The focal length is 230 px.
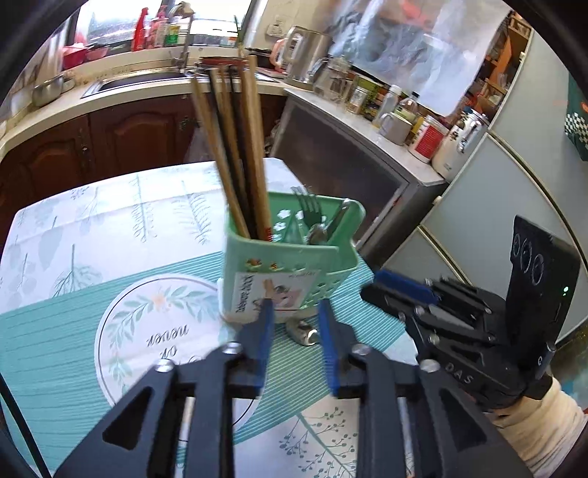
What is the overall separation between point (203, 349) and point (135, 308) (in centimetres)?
9.9

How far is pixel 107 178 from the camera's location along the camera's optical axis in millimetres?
579

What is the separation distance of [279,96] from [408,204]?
654mm

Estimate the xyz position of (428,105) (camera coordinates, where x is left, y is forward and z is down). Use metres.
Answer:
(-0.480, 0.569, -0.508)

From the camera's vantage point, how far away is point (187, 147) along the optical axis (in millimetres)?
726

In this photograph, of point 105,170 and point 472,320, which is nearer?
point 472,320

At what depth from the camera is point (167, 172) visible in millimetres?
387

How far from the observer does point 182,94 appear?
549 mm

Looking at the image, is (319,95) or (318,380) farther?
(319,95)

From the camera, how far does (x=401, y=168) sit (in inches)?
20.62

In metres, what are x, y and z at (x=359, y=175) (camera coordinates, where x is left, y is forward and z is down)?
(-0.209, 0.659, -0.229)

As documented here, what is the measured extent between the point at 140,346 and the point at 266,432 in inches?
6.59

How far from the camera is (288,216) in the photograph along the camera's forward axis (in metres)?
0.22

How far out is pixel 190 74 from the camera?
66.6 cm

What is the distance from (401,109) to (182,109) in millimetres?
766

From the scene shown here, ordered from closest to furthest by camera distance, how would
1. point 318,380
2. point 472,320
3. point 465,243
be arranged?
point 472,320 < point 318,380 < point 465,243

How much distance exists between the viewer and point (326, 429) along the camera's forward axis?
0.647ft

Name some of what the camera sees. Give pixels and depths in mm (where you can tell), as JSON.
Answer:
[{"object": "green utensil holder", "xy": [290, 265], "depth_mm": 174}, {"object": "sink counter", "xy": [121, 85]}, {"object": "teal placemat", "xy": [55, 349]}, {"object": "steel cabinet", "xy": [349, 162], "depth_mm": 666}, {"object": "leaf-patterned tablecloth", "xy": [110, 206], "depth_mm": 293}, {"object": "fork", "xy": [309, 210], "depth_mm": 210}]
